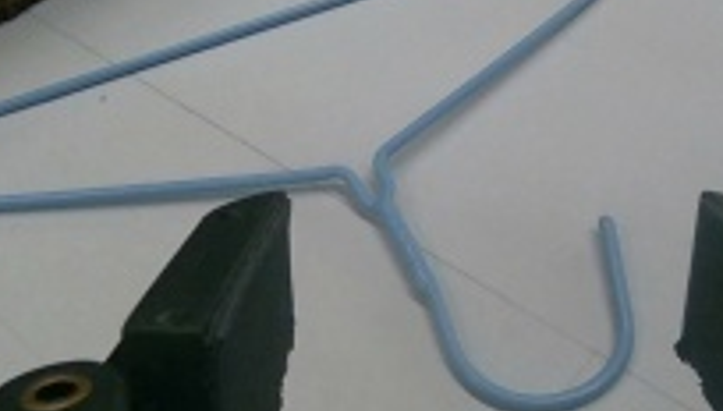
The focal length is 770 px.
Camera-to-point at (196, 271) range?
83 millimeters
is the point at (320, 143) further away than 110 millimeters from cam
Yes
Depth reading at the point at (526, 58)?
275 millimeters
distance from camera to the point at (487, 175)?
238 millimeters
Roughly how far is the point at (526, 58) from the point at (487, 175) in the actual scene?
61 millimeters
